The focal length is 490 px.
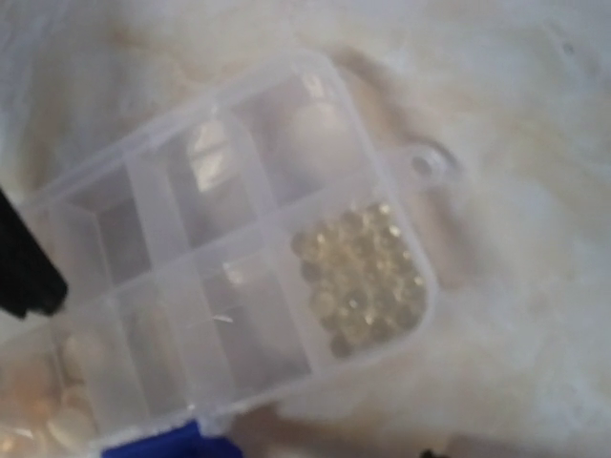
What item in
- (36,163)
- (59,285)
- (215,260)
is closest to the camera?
(59,285)

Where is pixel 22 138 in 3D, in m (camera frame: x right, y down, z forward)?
(-0.093, -0.030, 0.148)

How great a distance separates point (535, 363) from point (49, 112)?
0.157 metres

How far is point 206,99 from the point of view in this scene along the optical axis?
0.130 metres

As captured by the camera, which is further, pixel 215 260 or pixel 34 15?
pixel 34 15

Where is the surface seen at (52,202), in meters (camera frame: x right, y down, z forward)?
(-0.076, -0.008, 0.138)

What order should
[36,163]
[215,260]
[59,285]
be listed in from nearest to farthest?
[59,285], [215,260], [36,163]

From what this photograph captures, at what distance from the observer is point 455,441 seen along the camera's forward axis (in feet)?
0.313

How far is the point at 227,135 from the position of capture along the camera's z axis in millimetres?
125

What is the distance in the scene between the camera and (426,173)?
109 mm

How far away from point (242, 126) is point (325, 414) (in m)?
0.074

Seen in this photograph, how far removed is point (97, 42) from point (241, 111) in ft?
0.208

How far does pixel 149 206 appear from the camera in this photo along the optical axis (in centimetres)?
12.8

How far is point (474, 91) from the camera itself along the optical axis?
0.110 metres

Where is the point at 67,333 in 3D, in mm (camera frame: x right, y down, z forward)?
(-65, 29, 127)

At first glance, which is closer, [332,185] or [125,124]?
[332,185]

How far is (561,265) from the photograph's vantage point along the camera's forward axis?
0.097 m

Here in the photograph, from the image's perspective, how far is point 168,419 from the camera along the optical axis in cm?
11.4

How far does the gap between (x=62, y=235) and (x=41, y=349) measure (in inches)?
1.34

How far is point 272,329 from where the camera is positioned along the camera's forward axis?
0.111 m

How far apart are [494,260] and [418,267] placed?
0.017 meters

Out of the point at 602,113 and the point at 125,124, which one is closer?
the point at 602,113

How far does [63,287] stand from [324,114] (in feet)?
0.239
